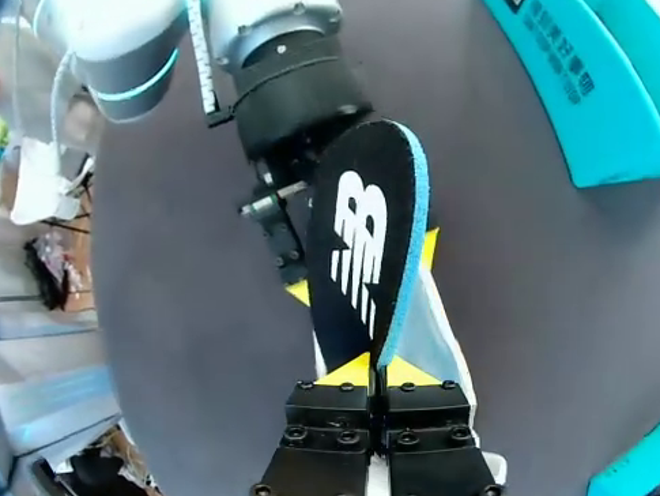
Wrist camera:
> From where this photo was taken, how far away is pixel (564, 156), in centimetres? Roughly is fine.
23
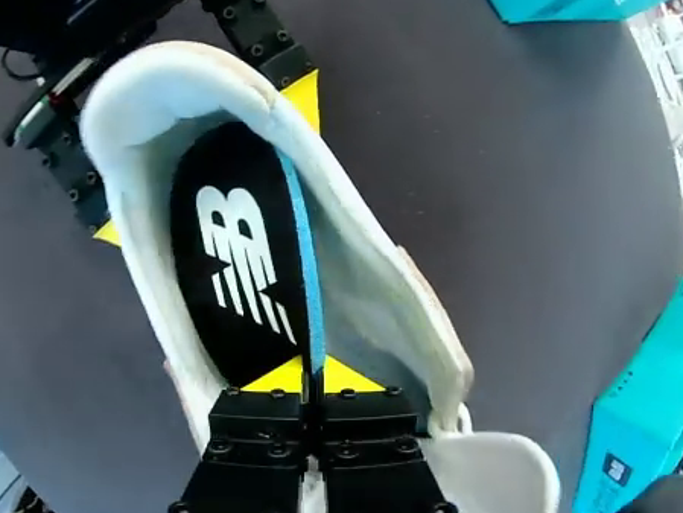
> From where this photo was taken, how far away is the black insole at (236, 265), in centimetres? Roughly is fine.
11
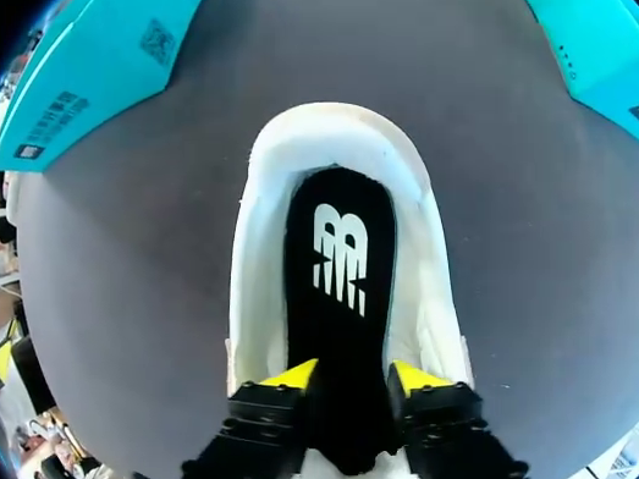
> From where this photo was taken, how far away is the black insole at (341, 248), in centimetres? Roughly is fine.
13
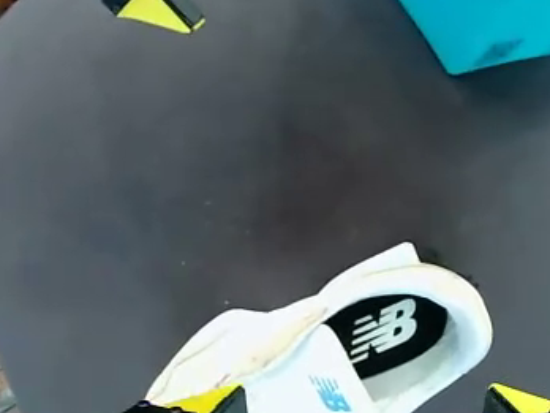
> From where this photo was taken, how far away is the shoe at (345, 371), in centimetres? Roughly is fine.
15
